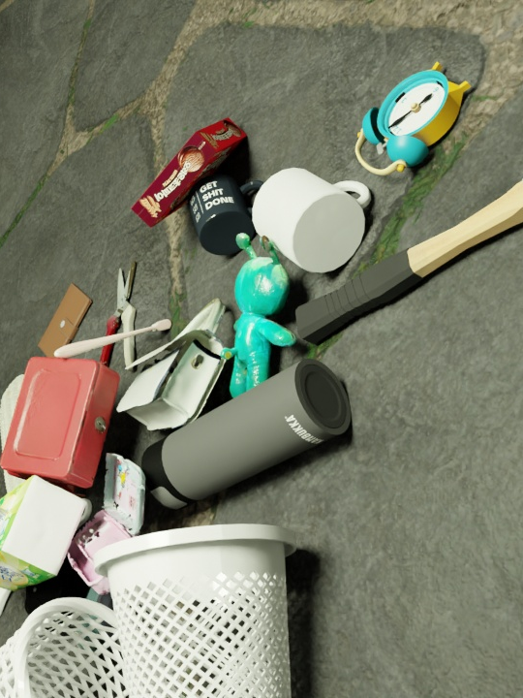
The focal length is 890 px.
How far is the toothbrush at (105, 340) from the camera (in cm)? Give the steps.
Edges: (51, 355), (171, 324)
Actual size across the line of sight ≈ 16.0 cm
Size in the image = √((171 - 51)² + (355 - 324)²) = 124 px
Distance = focal length × actual size / size in the image = 890 × 16.0 / 124 = 114.8 cm
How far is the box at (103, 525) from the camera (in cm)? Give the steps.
Edges: (134, 464), (87, 585)
Actual size across the line of sight ≈ 15.4 cm
Size in the image = √((134 - 87)² + (585 - 464)²) = 130 px
Distance = focal length × actual size / size in the image = 890 × 15.4 / 130 = 105.4 cm
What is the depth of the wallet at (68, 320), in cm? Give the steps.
Edges: (81, 290), (46, 356)
Actual size across the line of sight ≈ 12.0 cm
Size in the image = √((81 - 46)² + (356 - 290)²) = 75 px
Distance = focal length × actual size / size in the image = 890 × 12.0 / 75 = 142.4 cm
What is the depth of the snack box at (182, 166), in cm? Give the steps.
Edges: (233, 121), (140, 219)
Actual size across the line of sight ≈ 17.9 cm
Size in the image = √((233 - 140)² + (219 - 121)²) = 135 px
Distance = focal length × actual size / size in the image = 890 × 17.9 / 135 = 118.0 cm
